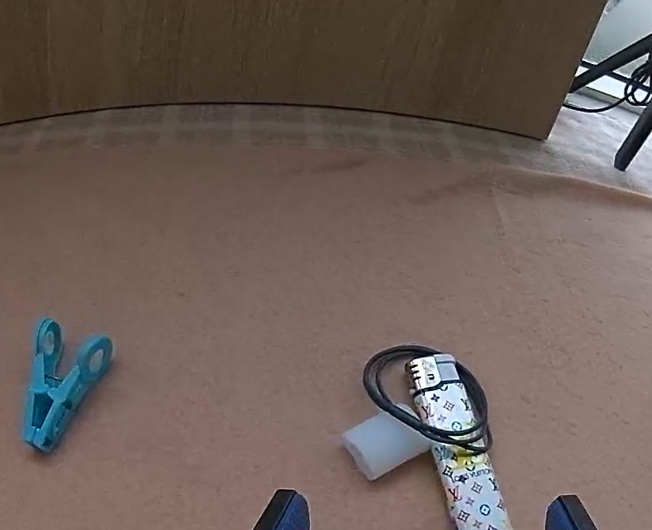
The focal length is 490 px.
The straight-line distance between the patterned white lighter near (469, 473) and the small white tube near (378, 449) is 3.9 centimetres.
In this image, the depth of the small white tube near (378, 449) is roughly 17.8 centimetres.
Between the light blue clip near (58, 386) and the spot at (225, 50), the one closer to the camera is the light blue clip near (58, 386).
The camera sees the patterned white lighter near (469, 473) at a depth of 17.5 centimetres.
